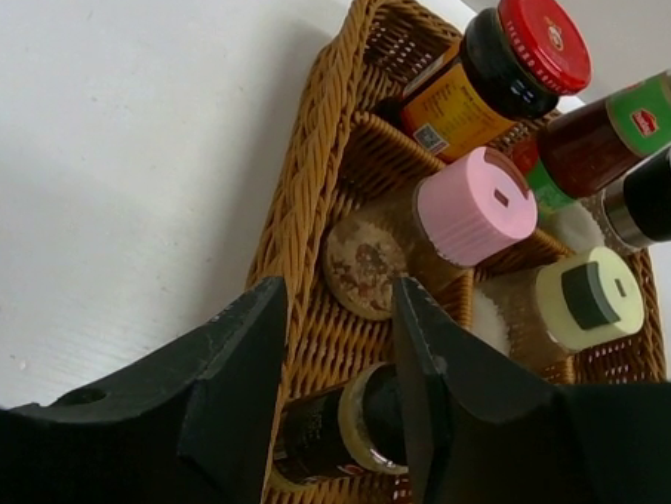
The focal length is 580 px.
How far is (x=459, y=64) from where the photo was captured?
30.5 cm

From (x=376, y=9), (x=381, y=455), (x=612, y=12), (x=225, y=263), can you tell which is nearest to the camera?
(x=381, y=455)

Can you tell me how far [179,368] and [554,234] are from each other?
0.367m

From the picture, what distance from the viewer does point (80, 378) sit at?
0.793 feet

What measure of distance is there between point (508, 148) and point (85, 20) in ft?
0.848

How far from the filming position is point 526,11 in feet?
0.916

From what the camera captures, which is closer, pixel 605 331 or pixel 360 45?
pixel 605 331

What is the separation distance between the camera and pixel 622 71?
62.3 cm

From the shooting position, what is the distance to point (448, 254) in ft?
0.873

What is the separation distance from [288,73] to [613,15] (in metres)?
0.390

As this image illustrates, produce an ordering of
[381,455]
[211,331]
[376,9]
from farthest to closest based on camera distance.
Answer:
1. [376,9]
2. [381,455]
3. [211,331]

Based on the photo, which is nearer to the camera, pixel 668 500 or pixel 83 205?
pixel 668 500

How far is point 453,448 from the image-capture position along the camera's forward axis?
0.201 ft

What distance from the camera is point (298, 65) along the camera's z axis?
38.2 centimetres

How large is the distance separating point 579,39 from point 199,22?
0.729ft

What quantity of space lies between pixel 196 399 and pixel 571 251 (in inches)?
13.75

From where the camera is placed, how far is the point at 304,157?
1.035 feet

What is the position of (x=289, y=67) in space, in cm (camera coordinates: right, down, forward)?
(-3.0, -12.2, 37.7)

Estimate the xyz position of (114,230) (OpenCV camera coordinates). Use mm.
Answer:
(-103, -10, 272)

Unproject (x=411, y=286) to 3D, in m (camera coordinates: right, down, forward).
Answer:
(0.017, 0.008, 0.131)

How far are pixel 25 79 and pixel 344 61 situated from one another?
15.8 cm

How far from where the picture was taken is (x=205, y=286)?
0.945 ft

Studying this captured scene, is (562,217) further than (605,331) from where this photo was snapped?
Yes
